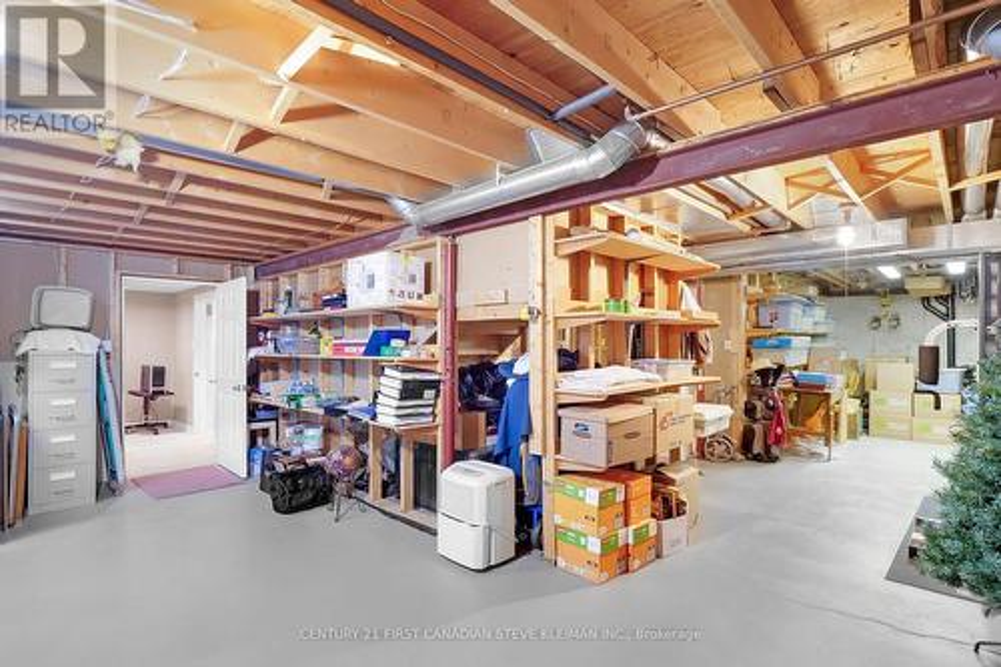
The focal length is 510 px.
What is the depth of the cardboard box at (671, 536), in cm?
341.2
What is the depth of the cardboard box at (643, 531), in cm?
318.8
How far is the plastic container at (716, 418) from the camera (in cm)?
426.6
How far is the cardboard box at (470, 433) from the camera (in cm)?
395.1
